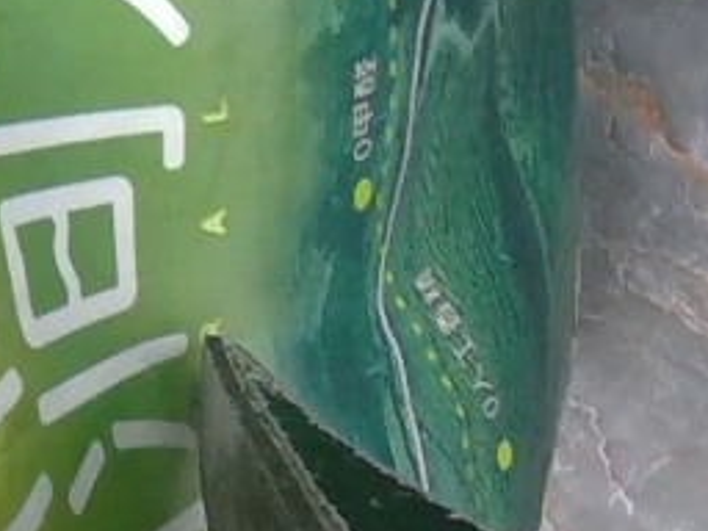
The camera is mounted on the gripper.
the spot at pixel <681, 84> vs the spot at pixel <219, 250> closest: The spot at pixel <219, 250>
the spot at pixel <703, 410> range from camera: 13.1 inches
the spot at pixel <131, 421>-to-spot at pixel <266, 70> depth gap: 0.8 inches
deeper of the spot at pixel <421, 51> and the spot at pixel <12, 192>: The spot at pixel <421, 51>
3D distance between the spot at pixel <421, 51> and the spot at pixel <703, 410>: 6.7 inches
